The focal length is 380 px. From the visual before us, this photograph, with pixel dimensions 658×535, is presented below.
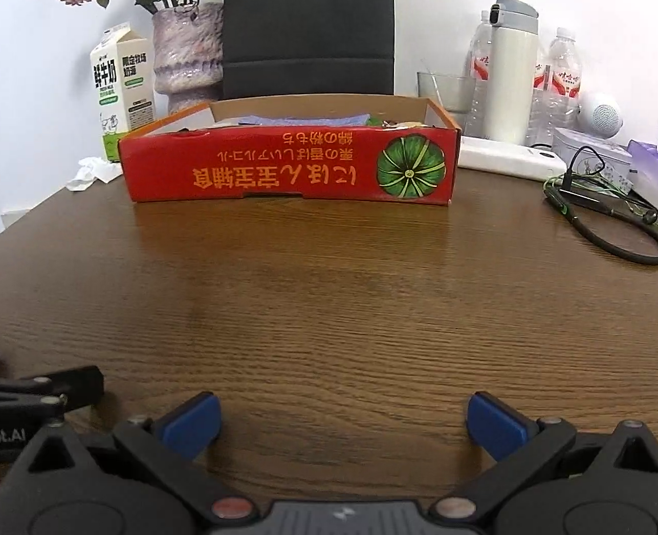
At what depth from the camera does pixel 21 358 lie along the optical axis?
177 mm

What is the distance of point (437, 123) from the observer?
0.391m

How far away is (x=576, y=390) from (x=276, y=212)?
258 mm

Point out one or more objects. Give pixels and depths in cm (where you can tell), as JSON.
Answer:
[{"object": "black cable", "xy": [616, 232]}, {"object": "black bag", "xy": [309, 19], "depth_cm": 45.4}, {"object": "white flask", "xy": [511, 73], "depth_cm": 40.4}]

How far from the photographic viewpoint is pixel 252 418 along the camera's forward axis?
149 millimetres

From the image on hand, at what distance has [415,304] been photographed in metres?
0.212

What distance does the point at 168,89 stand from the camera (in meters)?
0.524

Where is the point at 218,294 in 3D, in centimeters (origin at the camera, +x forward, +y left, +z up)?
(22.4, 6.7, -1.6)

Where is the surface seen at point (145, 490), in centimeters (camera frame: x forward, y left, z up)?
(5.3, 3.3, -3.8)

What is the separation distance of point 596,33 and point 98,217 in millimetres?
772

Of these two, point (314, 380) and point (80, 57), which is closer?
point (314, 380)

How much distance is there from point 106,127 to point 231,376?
552 mm

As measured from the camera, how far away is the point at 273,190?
33.9 centimetres

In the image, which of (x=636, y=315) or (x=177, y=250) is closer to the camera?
(x=636, y=315)

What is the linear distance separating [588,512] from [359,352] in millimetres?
142

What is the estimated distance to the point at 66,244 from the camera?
30.4 centimetres

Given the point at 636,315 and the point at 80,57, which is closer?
the point at 636,315

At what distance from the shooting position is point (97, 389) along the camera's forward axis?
0.146 m
